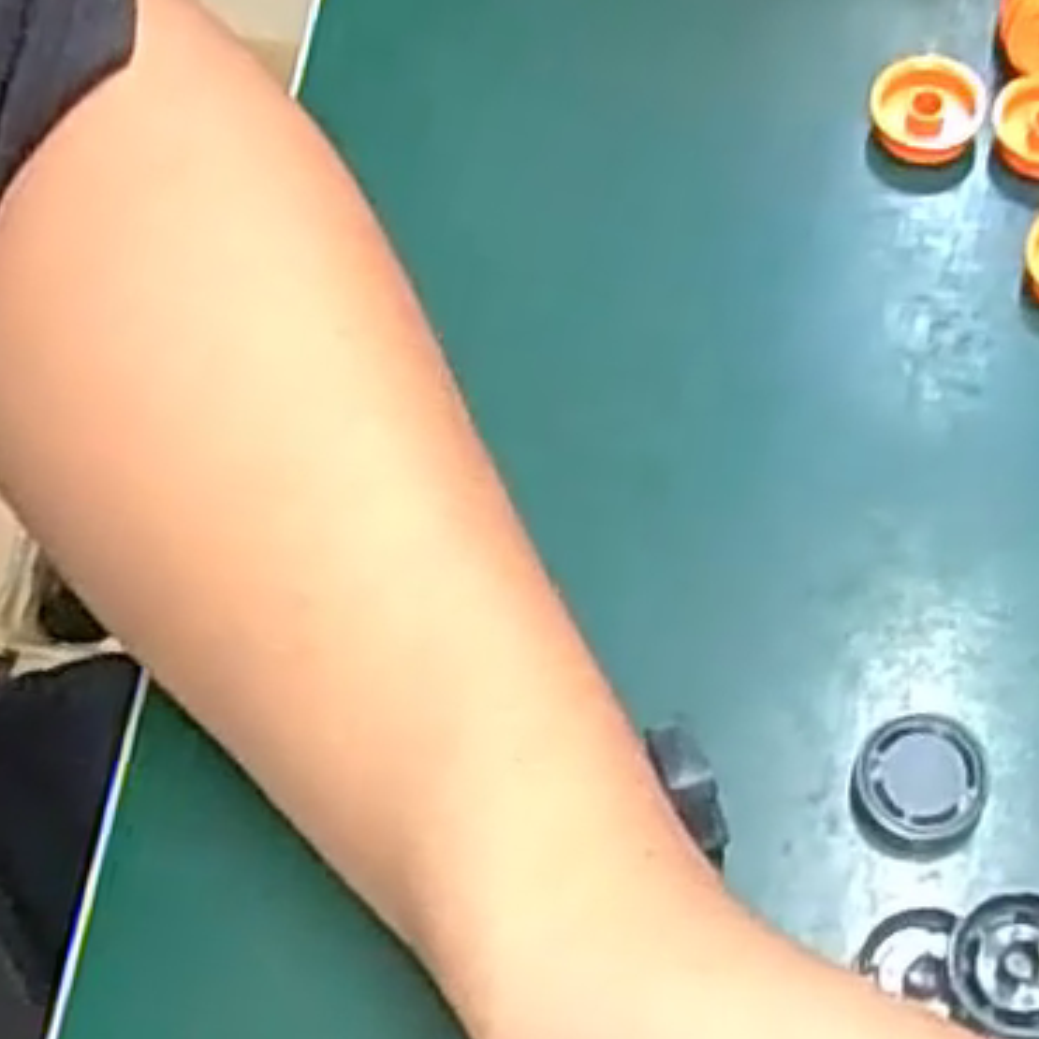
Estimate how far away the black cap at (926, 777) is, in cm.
33.9
